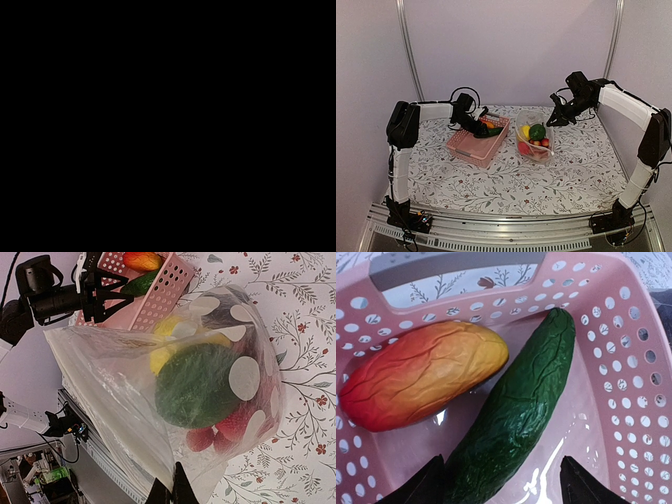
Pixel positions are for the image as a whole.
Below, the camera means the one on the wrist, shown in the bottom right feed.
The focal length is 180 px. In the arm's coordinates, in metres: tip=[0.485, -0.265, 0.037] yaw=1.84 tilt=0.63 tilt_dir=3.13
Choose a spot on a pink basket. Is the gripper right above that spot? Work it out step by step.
Pink basket: pixel (630, 357)
Going straight down, the gripper lands at: (502, 466)
Offset right in the picture ≈ 0.089 m
Offset up in the picture ≈ 0.065 m
Picture right, in the arm's axes = (cos(yaw), sin(yaw)) = (cos(1.84), sin(1.84)) = (-0.266, 0.964)
Picture up, in the arm's axes = (-sin(yaw), cos(yaw)) = (-0.964, -0.266)
Move = offset right × picture right + offset up × picture up = 0.089 × (-0.266, 0.964) + 0.065 × (-0.964, -0.266) = (-0.086, 0.069) m
New position = tip + move = (0.485, -0.265) + (-0.086, 0.069) = (0.399, -0.196) m
Distance to move = √((-0.086)² + 0.069²) = 0.110 m
Lined up (within 0.02 m)? 0.110 ≥ 0.02, so no
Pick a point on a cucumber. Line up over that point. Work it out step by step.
Cucumber: pixel (515, 410)
Going straight down, the gripper lands at: (502, 466)
Offset right in the picture ≈ 0.006 m
Offset up in the picture ≈ 0.033 m
Picture right, in the arm's axes = (cos(yaw), sin(yaw)) = (cos(1.84), sin(1.84)) = (-0.266, 0.964)
Picture up, in the arm's axes = (-sin(yaw), cos(yaw)) = (-0.964, -0.266)
Move = offset right × picture right + offset up × picture up = 0.006 × (-0.266, 0.964) + 0.033 × (-0.964, -0.266) = (-0.033, -0.003) m
New position = tip + move = (0.485, -0.265) + (-0.033, -0.003) = (0.452, -0.268) m
Distance to move = √((-0.033)² + (-0.003)²) = 0.033 m
Already lined up (within 0.02 m)? 0.033 ≥ 0.02, so no
